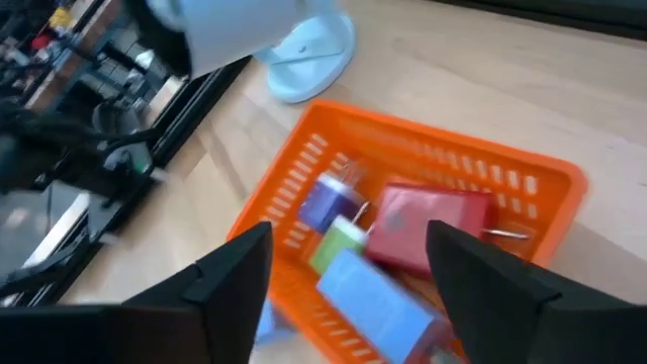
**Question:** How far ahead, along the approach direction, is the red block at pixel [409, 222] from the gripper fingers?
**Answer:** About 5.8 centimeters.

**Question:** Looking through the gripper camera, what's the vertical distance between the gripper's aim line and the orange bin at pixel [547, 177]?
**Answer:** Up: 1.3 centimeters.

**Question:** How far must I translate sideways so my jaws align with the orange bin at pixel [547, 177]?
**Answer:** Right: 7.5 centimeters.

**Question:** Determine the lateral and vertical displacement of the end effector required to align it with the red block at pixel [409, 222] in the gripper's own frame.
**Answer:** Right: 3.5 centimeters, then down: 2.6 centimeters.

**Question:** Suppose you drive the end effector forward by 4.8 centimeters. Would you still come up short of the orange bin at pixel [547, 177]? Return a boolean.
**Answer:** False

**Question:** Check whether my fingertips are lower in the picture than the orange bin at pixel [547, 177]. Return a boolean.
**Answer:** True.

